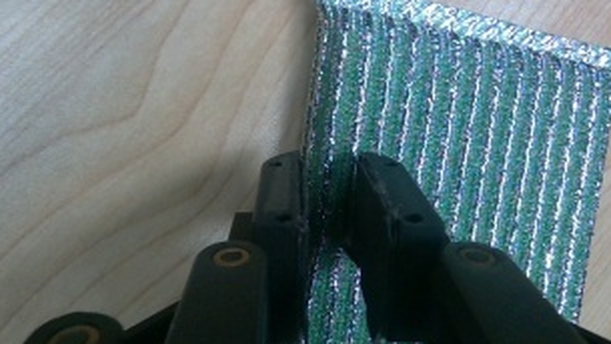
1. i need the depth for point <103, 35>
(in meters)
about 0.104 meters
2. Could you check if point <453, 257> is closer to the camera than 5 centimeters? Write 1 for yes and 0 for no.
0
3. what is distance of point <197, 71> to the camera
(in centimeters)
about 11.1 centimeters
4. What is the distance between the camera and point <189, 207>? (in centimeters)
about 11.2 centimeters
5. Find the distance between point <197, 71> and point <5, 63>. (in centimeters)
about 4.4 centimeters
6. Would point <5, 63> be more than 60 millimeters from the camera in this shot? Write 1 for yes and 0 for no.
1
